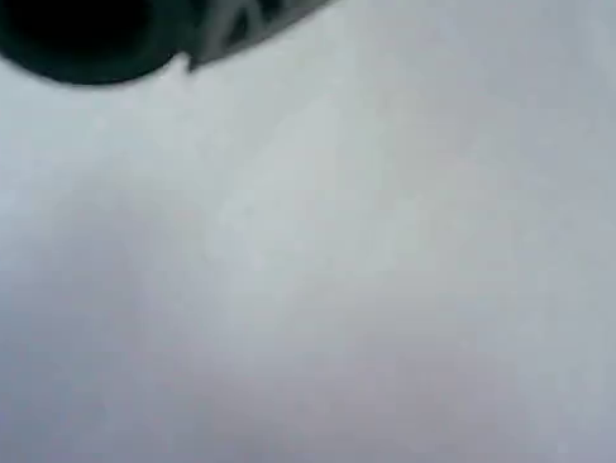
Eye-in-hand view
Depth to the spot at (79, 254), please.
A. 19.0 cm
B. 32.4 cm
=> A.
camera to the spot at (455, 62) longer than camera to the spot at (545, 294)?
A. No
B. Yes
=> A.
I want to know how far the spot at (543, 315) is from the camera.
A. 38.9 cm
B. 18.8 cm
=> B.
Would you say the spot at (95, 95) lies more than 7 cm from where the camera is?
A. No
B. Yes
=> B.
Measure the spot at (543, 315) to the spot at (9, 147), straight line.
A. 36.9 cm
B. 53.7 cm
C. 17.5 cm
D. 25.4 cm
=> C.
Now find how far the spot at (95, 95) is from the spot at (545, 294).
A. 7.8 cm
B. 15.0 cm
=> B.
What depth does the camera see the spot at (9, 147) at?
A. 9.7 cm
B. 17.4 cm
=> B.
What's the camera's distance to the spot at (452, 219)?
A. 47.2 cm
B. 77.9 cm
C. 28.6 cm
D. 17.3 cm
=> D.
